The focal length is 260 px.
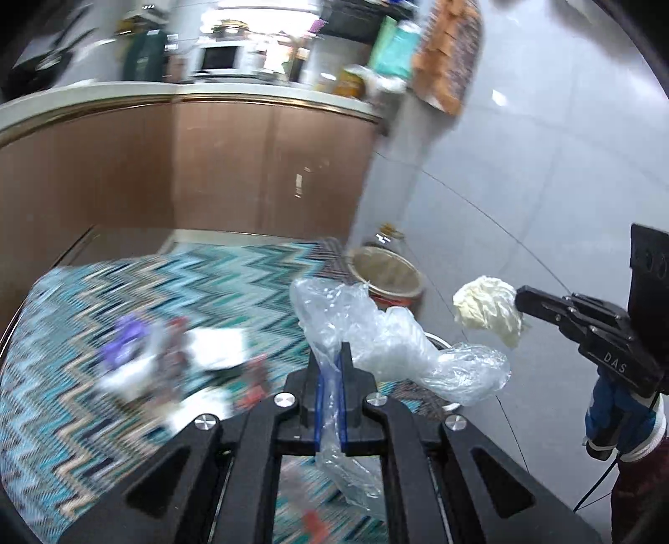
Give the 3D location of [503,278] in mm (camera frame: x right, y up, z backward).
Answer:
(412, 7, -514)

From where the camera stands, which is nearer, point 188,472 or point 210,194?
point 188,472

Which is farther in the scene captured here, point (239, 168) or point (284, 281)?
point (239, 168)

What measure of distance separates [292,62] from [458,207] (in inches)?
50.33

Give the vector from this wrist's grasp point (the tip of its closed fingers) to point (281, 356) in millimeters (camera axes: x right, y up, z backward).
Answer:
(-57, -51, -151)

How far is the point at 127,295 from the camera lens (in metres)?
0.279

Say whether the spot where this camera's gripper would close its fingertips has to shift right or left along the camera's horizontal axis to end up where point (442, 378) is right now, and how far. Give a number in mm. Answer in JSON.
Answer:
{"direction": "right", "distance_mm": 61}

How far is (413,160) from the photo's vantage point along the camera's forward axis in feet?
2.944

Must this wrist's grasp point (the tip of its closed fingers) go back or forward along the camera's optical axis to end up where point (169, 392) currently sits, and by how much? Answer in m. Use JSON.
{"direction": "forward", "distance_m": 0.065}

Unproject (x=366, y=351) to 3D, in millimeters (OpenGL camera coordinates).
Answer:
(17, -33, -117)

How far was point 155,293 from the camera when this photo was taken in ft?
0.981

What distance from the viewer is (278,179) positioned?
1.054 meters

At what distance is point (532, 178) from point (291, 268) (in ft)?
1.850

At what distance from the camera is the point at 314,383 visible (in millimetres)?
88

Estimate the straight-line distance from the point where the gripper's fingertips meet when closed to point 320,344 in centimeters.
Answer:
1.6

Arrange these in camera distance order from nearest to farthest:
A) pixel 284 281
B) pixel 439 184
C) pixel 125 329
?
pixel 125 329, pixel 284 281, pixel 439 184

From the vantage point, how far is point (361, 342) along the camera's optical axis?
0.390 feet

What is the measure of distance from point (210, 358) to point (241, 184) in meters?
0.990

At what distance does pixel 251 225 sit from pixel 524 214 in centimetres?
110.6

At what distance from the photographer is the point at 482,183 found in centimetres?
58.3

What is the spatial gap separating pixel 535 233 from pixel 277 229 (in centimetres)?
107.1

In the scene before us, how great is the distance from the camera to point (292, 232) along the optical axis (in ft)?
4.067

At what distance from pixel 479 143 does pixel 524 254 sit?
36.3 cm

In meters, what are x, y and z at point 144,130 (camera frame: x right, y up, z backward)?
(-0.637, 0.516, -0.588)

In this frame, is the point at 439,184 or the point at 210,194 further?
the point at 210,194

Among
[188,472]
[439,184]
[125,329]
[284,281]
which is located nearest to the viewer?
[188,472]

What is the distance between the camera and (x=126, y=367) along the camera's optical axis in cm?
18.4
